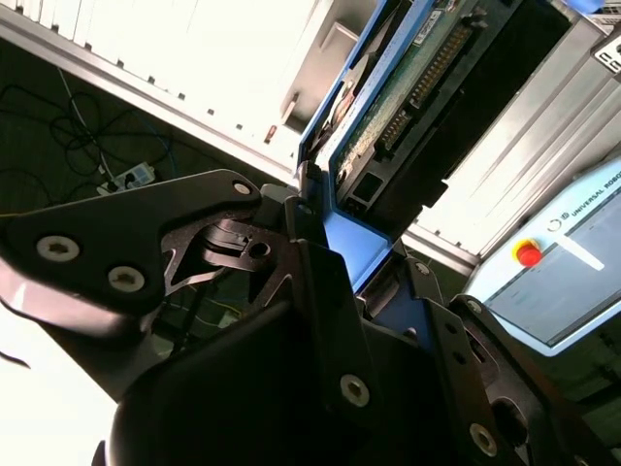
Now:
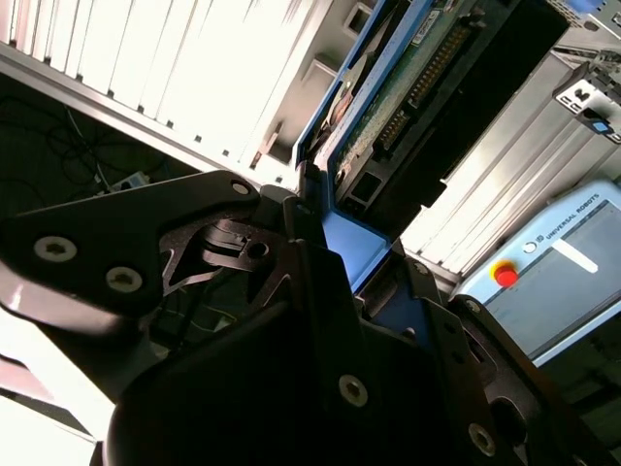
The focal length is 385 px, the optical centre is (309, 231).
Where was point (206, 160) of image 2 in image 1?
[218, 134]
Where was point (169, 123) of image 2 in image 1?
[181, 95]
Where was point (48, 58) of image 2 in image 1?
[55, 26]
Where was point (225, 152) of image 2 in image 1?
[238, 126]
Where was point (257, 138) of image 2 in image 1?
[273, 111]
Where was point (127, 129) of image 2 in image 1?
[136, 101]
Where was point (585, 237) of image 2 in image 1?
[613, 214]
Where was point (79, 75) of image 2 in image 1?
[87, 44]
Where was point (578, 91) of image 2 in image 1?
[619, 47]
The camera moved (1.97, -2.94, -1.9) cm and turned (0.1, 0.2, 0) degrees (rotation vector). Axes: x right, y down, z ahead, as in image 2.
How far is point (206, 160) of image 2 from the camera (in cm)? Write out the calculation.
In image 1: (218, 134)
Lens distortion: small
With the camera's turn undone = (218, 134) rotated by (-0.1, -0.2, 0) degrees = (217, 135)
Disparity in y = 135 - 160 = -25 px
Pixels from centre = 135 - 231 = -96 px
Depth = (focal length * move down - pixels from centre * move ahead) / disparity = (385 * (-2.94) - (-96) * (-1.9)) / (-25) = (-1131.9 - 182.4) / (-25) = -1314.3 / (-25) = 52.6 cm
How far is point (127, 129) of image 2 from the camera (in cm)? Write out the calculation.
In image 1: (136, 101)
Lens distortion: small
With the camera's turn undone = (136, 101) rotated by (-0.1, -0.2, 0) degrees = (134, 102)
Disparity in y = 102 - 129 = -27 px
Pixels from centre = 102 - 231 = -129 px
Depth = (focal length * move down - pixels from centre * move ahead) / disparity = (385 * (-2.94) - (-129) * (-1.9)) / (-27) = (-1131.9 - 245.1) / (-27) = -1377 / (-27) = 51.0 cm
